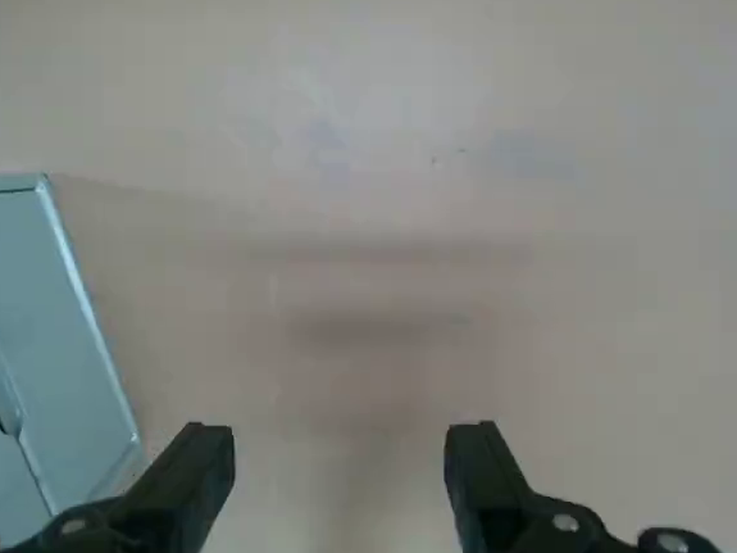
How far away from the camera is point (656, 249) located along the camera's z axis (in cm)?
58.2

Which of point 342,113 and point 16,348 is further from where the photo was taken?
point 342,113

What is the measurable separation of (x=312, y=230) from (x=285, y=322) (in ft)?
0.380

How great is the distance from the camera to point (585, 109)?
0.545 meters

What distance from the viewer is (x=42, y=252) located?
0.522 m

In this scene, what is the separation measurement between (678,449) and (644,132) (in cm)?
41.3

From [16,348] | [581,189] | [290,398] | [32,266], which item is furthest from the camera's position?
[290,398]

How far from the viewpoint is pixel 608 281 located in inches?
23.22

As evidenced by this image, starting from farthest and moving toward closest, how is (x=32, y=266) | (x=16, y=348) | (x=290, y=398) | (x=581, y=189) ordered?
(x=290, y=398) → (x=581, y=189) → (x=32, y=266) → (x=16, y=348)

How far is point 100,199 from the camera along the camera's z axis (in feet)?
1.827

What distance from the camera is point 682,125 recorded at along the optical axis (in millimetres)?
550

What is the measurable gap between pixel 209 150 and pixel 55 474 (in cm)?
35.8

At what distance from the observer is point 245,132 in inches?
21.42

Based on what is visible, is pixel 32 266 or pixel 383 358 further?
pixel 383 358

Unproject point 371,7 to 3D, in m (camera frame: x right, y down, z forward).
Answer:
(0.003, -0.283, 0.519)

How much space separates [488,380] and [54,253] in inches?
20.50

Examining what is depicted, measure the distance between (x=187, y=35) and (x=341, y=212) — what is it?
24.6cm

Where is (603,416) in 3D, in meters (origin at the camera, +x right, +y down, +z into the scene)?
(0.301, 0.180, 0.630)

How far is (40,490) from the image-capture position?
0.454 metres

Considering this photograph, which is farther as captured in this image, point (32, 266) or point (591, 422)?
point (591, 422)

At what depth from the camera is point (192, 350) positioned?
598mm

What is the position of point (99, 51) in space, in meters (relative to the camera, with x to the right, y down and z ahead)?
(-0.285, -0.238, 0.523)

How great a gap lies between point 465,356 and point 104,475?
1.413ft
